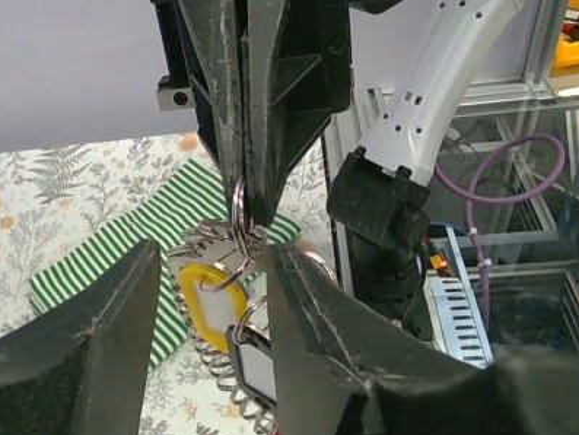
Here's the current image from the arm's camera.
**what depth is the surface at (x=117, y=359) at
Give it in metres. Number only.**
0.092

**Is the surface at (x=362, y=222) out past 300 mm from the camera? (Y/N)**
Y.

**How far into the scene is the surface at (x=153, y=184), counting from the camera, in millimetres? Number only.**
759

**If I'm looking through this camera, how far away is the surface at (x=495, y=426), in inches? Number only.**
1.5

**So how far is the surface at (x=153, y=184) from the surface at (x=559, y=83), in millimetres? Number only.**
582

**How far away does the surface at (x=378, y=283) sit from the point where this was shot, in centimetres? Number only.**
60.6

